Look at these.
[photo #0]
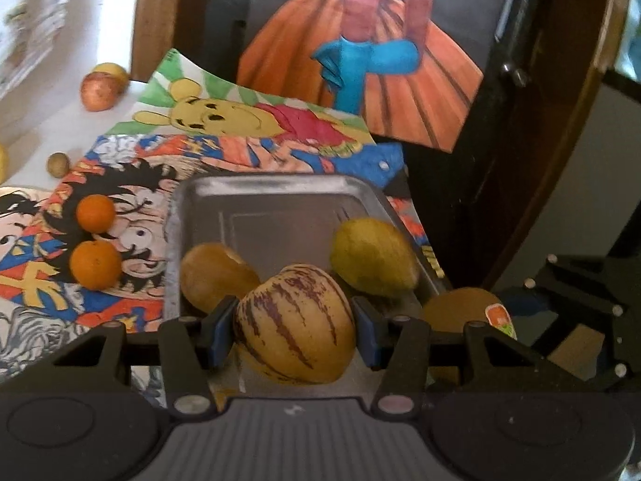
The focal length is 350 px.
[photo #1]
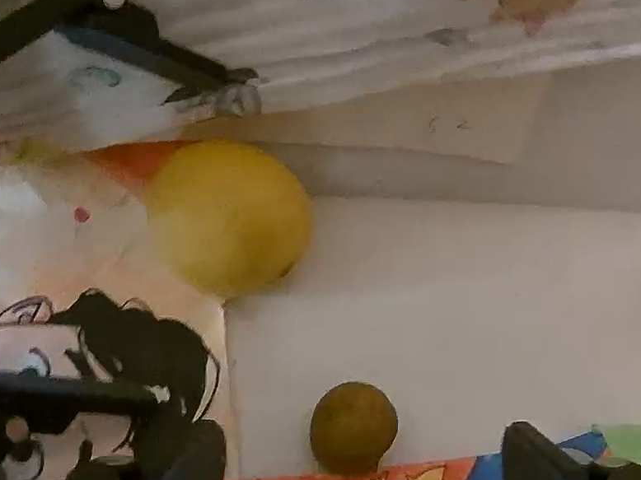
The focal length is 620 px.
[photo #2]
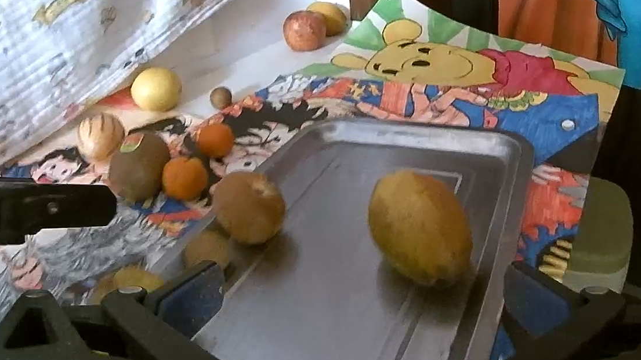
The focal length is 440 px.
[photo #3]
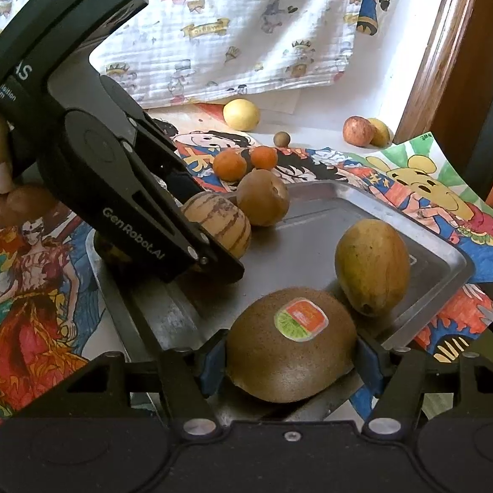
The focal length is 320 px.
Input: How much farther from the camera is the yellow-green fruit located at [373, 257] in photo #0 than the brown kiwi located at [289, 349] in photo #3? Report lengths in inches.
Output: 4.6 inches
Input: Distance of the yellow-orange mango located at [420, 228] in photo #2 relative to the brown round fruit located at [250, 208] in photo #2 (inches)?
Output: about 4.3 inches
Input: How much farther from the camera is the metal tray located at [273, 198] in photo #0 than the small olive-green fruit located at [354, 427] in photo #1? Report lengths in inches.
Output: 6.1 inches
